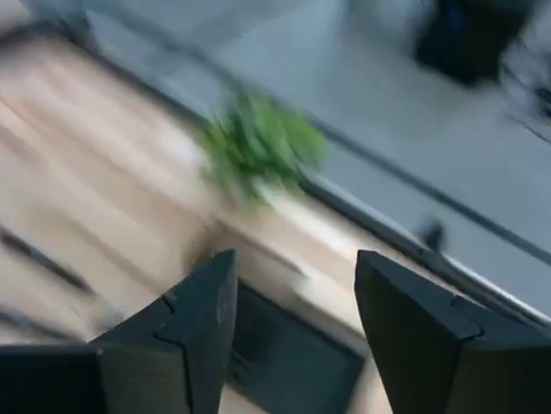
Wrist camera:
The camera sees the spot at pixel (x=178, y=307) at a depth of 0.069 m.
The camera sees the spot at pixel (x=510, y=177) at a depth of 2.025 m.
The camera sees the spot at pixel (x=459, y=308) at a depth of 0.073 m.
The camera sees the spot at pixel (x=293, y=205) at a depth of 0.533 m.
